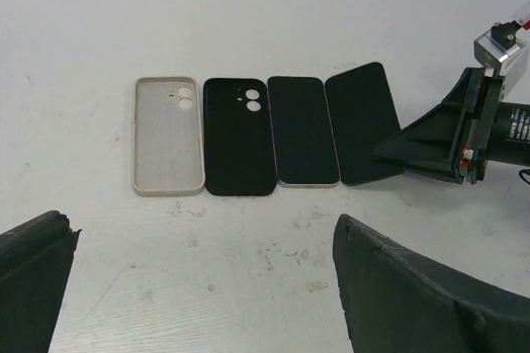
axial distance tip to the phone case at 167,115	11.2 in
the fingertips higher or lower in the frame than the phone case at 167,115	lower
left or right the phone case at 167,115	left
